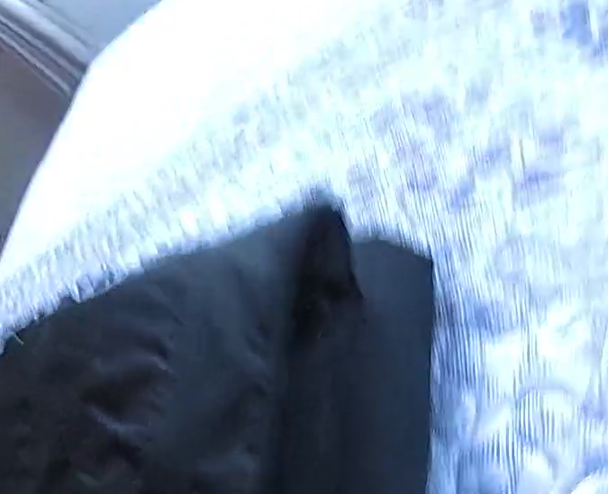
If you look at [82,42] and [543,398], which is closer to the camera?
[543,398]

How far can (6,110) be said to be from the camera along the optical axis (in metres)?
2.199

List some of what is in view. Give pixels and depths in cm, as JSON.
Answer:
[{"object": "pants", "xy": [186, 454], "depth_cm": 14.8}]

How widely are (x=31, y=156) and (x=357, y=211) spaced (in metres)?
2.464

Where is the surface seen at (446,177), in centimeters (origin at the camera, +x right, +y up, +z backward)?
(7.9, 4.2, -30.4)

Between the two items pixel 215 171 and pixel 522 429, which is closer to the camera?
pixel 522 429

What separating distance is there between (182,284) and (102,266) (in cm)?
43.3

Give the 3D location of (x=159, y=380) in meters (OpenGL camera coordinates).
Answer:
(-0.046, -0.042, -0.169)

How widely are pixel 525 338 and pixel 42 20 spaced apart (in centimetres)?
210.3

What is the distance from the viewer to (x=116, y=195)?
0.723m

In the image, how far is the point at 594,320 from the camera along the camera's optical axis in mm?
187

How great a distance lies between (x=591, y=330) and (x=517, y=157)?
0.120m

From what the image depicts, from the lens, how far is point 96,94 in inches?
50.40

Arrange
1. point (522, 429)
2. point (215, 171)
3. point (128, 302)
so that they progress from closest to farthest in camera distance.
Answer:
1. point (522, 429)
2. point (128, 302)
3. point (215, 171)

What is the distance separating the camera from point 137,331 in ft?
0.626

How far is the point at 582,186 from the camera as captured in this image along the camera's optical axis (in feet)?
0.771

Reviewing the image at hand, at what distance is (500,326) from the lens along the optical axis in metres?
0.216

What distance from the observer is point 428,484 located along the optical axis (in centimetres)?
18.9
